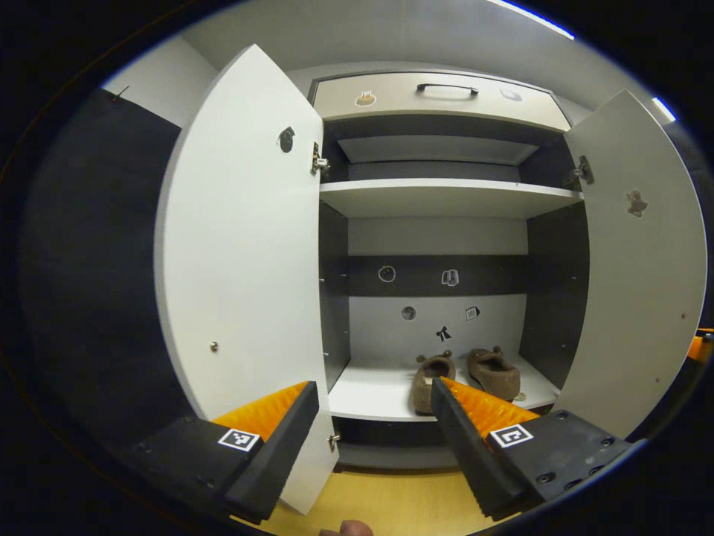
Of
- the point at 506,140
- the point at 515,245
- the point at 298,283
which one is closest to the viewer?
the point at 298,283

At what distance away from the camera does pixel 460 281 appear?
580mm

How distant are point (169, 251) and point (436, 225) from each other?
1.898ft

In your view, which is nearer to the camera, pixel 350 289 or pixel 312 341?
pixel 312 341

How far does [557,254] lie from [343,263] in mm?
506

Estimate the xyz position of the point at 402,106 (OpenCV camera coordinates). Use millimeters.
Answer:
(79, -345, 342)

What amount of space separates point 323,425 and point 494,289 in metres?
0.549

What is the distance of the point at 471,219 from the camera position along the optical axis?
56.1 centimetres

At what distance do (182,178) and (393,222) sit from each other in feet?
1.747

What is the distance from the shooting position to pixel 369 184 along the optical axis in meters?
0.371

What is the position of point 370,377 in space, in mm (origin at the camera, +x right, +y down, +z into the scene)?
(28, 296, 514)

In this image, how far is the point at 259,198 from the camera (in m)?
0.219

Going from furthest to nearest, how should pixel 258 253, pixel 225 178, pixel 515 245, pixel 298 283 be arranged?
pixel 515 245
pixel 298 283
pixel 258 253
pixel 225 178

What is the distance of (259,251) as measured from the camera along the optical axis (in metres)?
0.224

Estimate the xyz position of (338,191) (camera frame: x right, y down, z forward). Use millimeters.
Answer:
(-34, -150, 392)

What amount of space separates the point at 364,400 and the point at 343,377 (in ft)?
0.383

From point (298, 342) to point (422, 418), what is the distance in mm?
278

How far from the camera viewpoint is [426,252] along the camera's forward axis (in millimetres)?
592

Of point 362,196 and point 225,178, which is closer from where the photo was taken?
point 225,178

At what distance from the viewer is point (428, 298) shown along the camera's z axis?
0.603 metres

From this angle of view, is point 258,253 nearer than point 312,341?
Yes

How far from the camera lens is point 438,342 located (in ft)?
1.966

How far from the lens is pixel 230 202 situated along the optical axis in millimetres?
175
